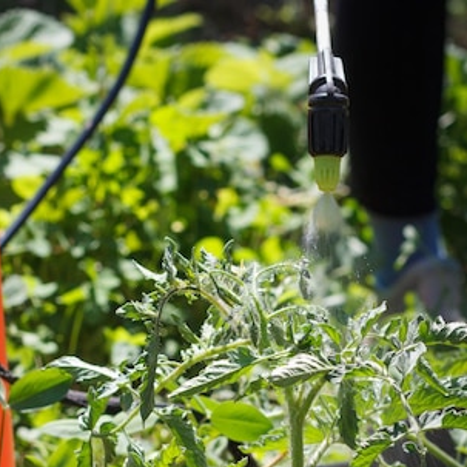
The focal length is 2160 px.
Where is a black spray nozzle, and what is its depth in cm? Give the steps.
Location: (327, 117)
Endpoints: (327, 50), (329, 190)
Span in the image = √((329 - 327)² + (190 - 50)²) = 140 px
Actual span ≈ 7.3 cm
Distance = focal length × actual span / span in the image = 2160 × 7.3 / 140 = 112.6 cm
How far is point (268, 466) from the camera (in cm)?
141.0
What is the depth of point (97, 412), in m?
1.146
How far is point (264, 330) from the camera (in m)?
1.109
